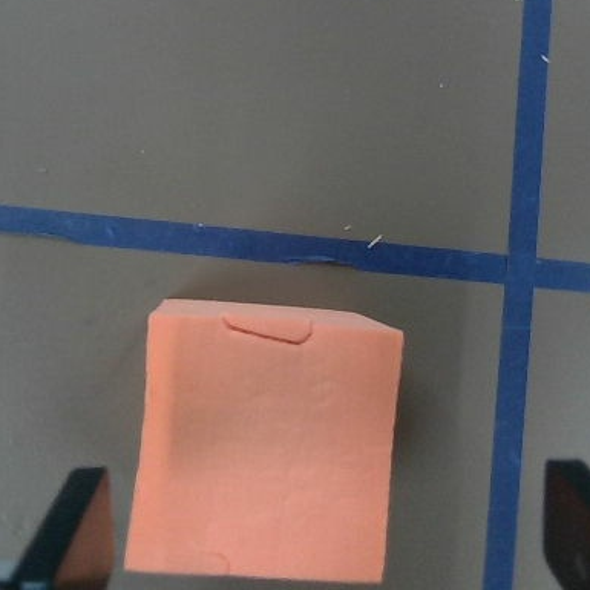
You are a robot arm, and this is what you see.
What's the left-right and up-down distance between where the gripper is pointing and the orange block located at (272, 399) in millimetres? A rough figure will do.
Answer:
Left: 12 mm / up: 16 mm
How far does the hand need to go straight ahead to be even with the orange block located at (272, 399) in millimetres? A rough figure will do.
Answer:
9 mm
